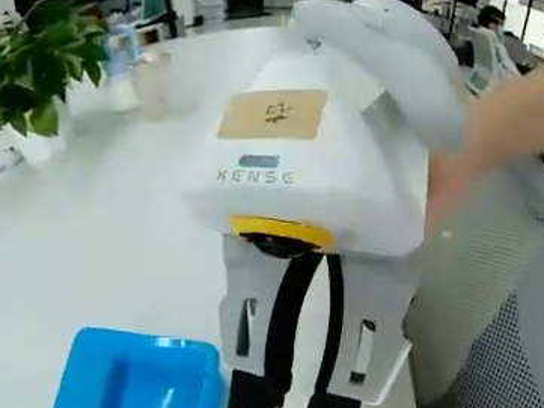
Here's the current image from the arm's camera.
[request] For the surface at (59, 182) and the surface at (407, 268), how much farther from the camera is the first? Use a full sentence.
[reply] Relative to the camera, the surface at (59, 182) is deeper than the surface at (407, 268) by 0.367 m.
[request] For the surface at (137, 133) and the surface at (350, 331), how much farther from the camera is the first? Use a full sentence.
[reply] Relative to the camera, the surface at (137, 133) is deeper than the surface at (350, 331) by 0.453 m.
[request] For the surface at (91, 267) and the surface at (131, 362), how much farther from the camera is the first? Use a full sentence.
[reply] Relative to the camera, the surface at (91, 267) is deeper than the surface at (131, 362) by 0.094 m.
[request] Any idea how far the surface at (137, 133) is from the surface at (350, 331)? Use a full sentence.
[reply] The straight-line distance between the surface at (137, 133) and the surface at (350, 331) is 0.571 m.
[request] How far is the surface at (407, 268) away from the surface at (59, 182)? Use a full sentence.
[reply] As the crow flies, the surface at (407, 268) to the surface at (59, 182) is 0.568 m.
